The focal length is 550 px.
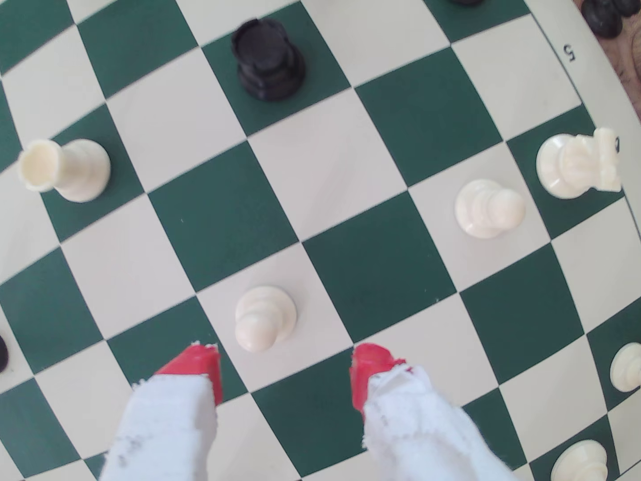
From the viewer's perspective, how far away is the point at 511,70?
168mm

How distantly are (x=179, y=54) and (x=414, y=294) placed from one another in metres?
0.110

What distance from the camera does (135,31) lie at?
6.63 inches

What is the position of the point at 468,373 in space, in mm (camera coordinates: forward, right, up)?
(173, 50, -44)

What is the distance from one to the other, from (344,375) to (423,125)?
0.275 ft

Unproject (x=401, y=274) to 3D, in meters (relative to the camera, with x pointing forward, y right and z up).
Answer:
(0.171, 0.025, -0.010)

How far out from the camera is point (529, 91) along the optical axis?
16.8 centimetres

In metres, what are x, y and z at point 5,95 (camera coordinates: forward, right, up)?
(0.170, -0.119, 0.056)

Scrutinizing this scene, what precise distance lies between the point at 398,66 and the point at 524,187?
0.057m

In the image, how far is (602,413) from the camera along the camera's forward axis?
0.173 m

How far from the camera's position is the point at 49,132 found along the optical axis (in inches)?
6.71

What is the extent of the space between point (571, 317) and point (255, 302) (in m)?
0.108

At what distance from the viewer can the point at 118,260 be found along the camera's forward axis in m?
0.172

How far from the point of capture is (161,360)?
0.567 feet

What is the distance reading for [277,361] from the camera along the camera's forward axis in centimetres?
17.3

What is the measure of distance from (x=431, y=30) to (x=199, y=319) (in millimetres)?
123

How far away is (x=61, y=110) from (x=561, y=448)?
0.726 feet

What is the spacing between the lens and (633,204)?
0.170 m
